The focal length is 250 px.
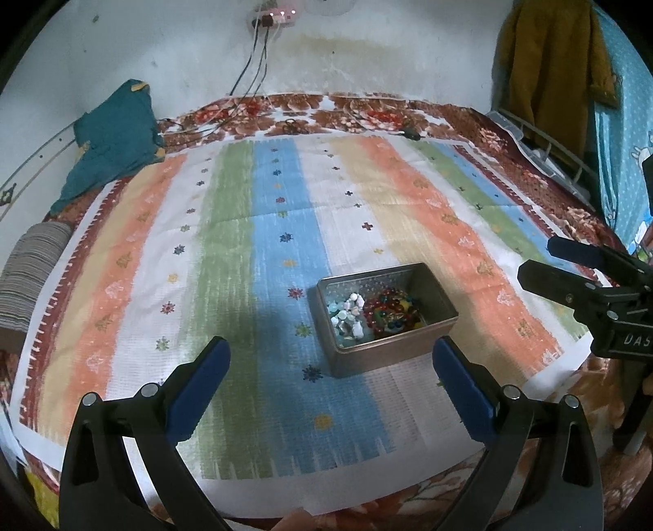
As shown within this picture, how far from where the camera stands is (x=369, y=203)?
481mm

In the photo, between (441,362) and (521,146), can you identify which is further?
(521,146)

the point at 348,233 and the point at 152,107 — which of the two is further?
the point at 152,107

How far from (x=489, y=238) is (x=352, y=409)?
43.5 centimetres

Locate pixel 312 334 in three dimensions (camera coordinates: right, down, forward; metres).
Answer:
(-0.022, 0.078, 0.294)

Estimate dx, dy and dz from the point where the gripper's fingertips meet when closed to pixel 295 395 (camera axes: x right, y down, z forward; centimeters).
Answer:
(-3.7, 9.9, 11.1)

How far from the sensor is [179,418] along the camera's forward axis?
60 millimetres

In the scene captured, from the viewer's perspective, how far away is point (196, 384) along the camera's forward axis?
76 millimetres

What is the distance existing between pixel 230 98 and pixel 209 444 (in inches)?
43.78

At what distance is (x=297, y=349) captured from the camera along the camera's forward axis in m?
0.28

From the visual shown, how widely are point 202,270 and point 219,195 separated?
0.21 m

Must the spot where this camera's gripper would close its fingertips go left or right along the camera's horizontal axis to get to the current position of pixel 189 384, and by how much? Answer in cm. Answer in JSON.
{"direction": "left", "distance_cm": 5.0}

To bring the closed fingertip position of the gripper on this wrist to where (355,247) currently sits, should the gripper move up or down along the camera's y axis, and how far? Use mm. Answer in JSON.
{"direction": "up", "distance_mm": 70}

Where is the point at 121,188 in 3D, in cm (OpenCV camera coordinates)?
(-60.0, -23.2, 50.5)

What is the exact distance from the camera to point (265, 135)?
2.336ft

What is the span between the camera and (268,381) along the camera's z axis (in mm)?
249

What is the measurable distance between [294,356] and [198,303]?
152 millimetres

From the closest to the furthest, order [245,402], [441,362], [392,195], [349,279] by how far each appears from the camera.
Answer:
[441,362] → [245,402] → [349,279] → [392,195]

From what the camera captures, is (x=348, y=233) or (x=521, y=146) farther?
(x=521, y=146)

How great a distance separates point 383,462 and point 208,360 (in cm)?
20.7

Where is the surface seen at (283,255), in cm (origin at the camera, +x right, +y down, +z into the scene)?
(-7.2, -2.2, 38.1)

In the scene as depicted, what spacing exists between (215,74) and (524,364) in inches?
49.58

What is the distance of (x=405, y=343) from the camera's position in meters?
0.24

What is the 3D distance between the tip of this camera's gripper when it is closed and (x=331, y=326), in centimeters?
11.0

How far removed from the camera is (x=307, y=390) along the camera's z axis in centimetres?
24.6

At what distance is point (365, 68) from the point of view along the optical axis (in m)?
0.81

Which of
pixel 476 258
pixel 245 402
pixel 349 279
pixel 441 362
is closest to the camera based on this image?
pixel 441 362
